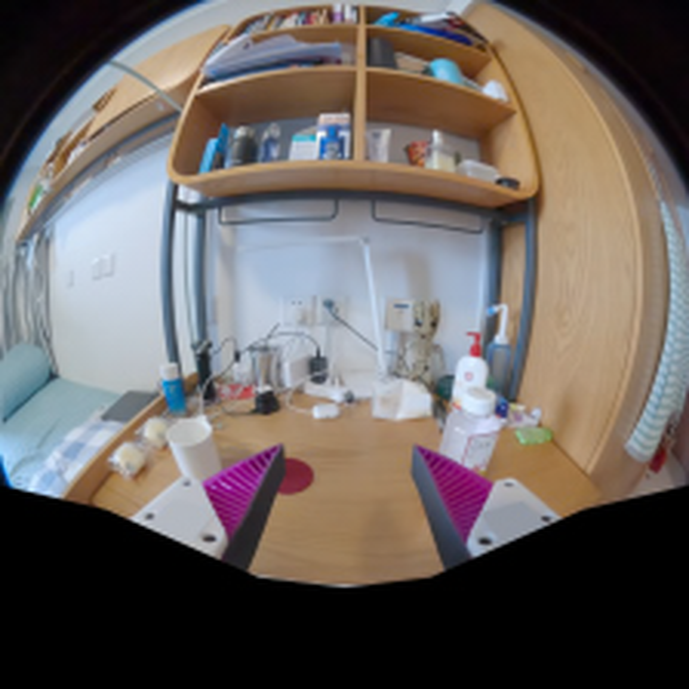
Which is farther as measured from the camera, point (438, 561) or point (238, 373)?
point (238, 373)

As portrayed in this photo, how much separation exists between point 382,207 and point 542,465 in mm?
710

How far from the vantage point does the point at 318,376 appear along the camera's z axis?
66.4 centimetres

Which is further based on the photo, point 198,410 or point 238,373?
point 238,373

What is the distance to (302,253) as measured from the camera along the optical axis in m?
0.685

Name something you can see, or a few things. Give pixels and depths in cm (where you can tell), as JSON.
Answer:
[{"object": "white wall", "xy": [155, 262], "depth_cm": 68.4}, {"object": "tall wooden panel", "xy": [585, 278]}, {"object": "wooden desk", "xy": [355, 462], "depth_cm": 42.9}, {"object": "red cap", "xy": [475, 349], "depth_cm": 53.3}]

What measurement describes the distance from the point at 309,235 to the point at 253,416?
47.7 centimetres

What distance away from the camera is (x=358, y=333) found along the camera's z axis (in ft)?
2.316

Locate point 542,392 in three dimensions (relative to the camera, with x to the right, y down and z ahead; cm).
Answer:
(45.5, 11.2, 48.8)

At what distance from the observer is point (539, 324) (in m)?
0.508

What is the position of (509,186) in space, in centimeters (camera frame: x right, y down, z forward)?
(34.7, -33.4, 41.4)

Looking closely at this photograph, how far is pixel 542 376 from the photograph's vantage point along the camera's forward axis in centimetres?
49.2

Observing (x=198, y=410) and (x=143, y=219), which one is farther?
(x=143, y=219)

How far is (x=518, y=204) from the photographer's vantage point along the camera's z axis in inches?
19.37

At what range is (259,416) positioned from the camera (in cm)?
56.1

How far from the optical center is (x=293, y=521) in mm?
297

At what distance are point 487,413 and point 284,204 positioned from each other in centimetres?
66.8

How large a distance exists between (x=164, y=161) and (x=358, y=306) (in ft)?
2.825
